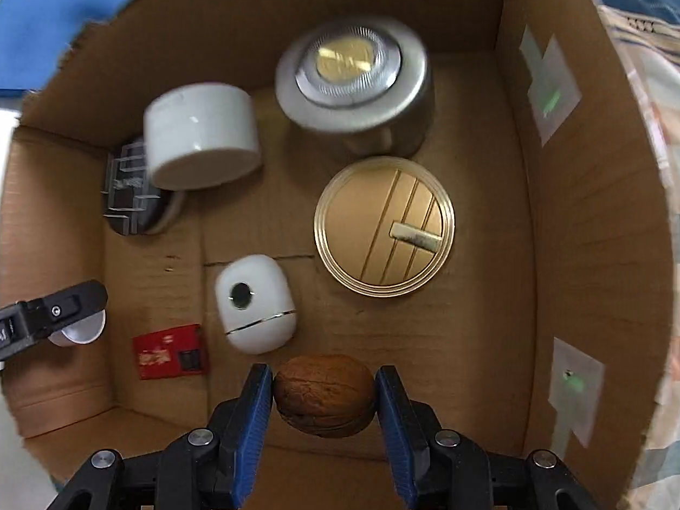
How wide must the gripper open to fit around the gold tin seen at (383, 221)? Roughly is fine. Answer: about 6 cm
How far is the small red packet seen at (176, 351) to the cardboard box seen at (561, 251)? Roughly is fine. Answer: about 23 cm
